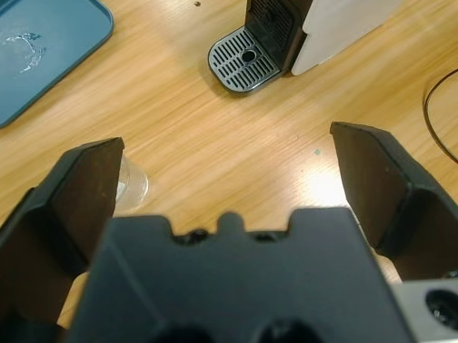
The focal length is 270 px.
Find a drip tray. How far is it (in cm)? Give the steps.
Location: (240, 63)
Edge pixels: (221, 39), (259, 86)
Apparent size = sqrt((259 - 221)**2 + (86 - 39)**2) = 60 px
Physical size ~ 8.3 cm
Depth = focal length * physical size / apparent size = 270 * 8.3 / 60 = 37.4 cm
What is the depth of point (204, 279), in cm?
4.7
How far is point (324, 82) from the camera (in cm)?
38.0
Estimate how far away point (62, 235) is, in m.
0.080
